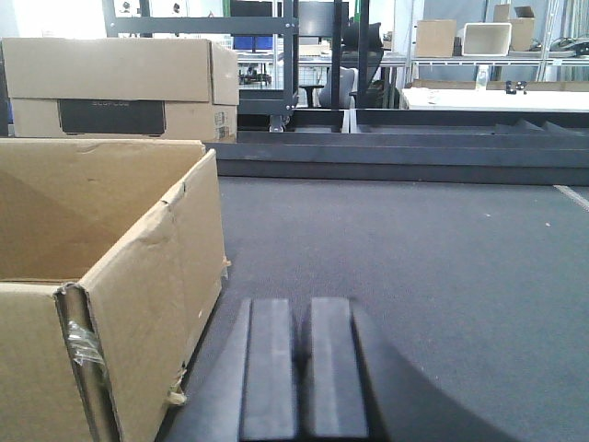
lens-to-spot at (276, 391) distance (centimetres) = 7.7
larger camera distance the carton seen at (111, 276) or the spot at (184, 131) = spot at (184, 131)
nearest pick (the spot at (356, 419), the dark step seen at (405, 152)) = spot at (356, 419)
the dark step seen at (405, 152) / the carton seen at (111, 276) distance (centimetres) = 78.6
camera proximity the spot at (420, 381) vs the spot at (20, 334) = spot at (420, 381)
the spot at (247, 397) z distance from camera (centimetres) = 7.6
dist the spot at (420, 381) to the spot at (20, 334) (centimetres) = 26.2
